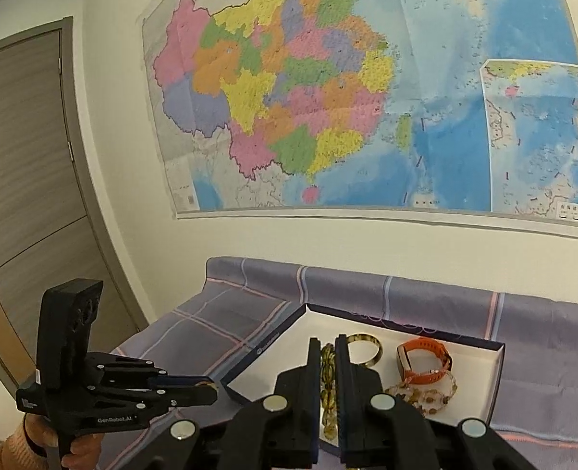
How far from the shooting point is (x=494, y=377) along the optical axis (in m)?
0.242

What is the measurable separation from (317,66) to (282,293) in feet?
1.363

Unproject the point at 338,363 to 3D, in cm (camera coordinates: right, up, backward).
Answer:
(1.7, -4.4, -9.4)

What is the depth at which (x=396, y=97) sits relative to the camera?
32.9 centimetres

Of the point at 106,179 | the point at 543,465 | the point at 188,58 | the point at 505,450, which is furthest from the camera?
the point at 106,179

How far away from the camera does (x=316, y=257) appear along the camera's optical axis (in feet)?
1.734

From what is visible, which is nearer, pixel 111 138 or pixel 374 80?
pixel 374 80

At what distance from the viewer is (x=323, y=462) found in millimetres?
222

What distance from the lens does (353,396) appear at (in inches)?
2.98

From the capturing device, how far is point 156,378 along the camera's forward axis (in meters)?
0.222

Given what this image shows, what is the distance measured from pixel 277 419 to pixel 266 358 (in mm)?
337

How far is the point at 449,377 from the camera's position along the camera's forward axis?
0.269m

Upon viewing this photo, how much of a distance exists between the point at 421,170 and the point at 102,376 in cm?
41.9

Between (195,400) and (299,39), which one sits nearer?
(195,400)

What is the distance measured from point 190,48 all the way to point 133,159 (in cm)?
51.6

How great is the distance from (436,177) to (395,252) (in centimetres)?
13.4

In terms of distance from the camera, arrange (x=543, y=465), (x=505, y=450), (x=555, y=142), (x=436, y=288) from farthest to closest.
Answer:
(x=436, y=288) > (x=555, y=142) > (x=543, y=465) > (x=505, y=450)

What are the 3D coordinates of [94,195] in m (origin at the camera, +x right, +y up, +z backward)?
(-0.981, 0.228, -1.240)

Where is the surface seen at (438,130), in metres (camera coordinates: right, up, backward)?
(0.177, 0.133, -0.311)

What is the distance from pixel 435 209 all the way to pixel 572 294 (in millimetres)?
232

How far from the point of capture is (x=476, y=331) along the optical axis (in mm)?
335

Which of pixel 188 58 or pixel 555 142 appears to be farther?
pixel 188 58

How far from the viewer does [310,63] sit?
384mm
